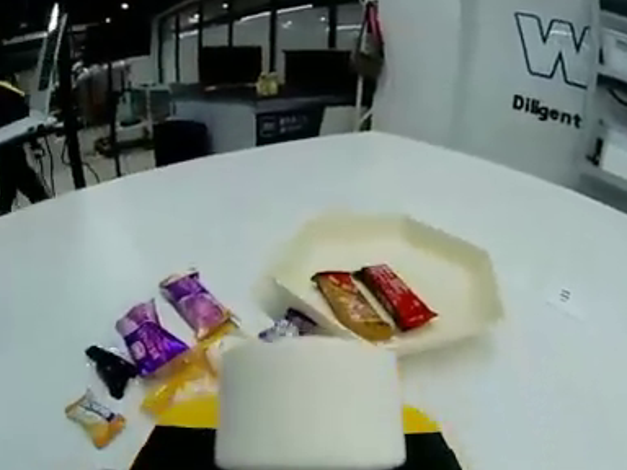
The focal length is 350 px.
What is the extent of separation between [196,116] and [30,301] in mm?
2585

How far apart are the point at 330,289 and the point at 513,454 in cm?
19.7

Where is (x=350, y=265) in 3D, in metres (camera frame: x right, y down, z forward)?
(0.038, 0.031, 0.351)

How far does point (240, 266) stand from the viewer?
13.61 inches

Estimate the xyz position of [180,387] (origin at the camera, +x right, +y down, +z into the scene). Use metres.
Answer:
(-0.082, 0.095, 0.188)

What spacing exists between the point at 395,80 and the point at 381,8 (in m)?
0.61

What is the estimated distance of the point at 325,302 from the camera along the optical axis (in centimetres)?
28.7

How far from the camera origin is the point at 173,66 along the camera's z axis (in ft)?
16.53

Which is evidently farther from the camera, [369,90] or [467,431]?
[369,90]

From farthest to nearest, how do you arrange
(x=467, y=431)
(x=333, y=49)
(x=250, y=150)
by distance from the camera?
(x=333, y=49) > (x=250, y=150) > (x=467, y=431)

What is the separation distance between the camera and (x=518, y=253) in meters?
0.40

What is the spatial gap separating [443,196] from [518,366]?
1.268ft

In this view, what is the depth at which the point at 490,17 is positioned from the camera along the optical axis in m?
1.92

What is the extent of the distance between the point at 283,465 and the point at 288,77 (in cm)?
404.6

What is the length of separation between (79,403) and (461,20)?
8.704 feet

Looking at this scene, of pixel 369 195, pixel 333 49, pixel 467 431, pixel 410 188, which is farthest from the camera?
pixel 333 49

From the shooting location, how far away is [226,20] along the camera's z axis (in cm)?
429.8

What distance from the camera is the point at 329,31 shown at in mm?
3355

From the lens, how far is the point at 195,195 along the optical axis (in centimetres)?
52.2

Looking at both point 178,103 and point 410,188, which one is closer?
point 410,188

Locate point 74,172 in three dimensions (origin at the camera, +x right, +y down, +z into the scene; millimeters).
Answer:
(-663, -180, 784)

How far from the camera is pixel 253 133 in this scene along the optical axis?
2.16 meters

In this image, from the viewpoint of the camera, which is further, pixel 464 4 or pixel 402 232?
pixel 464 4
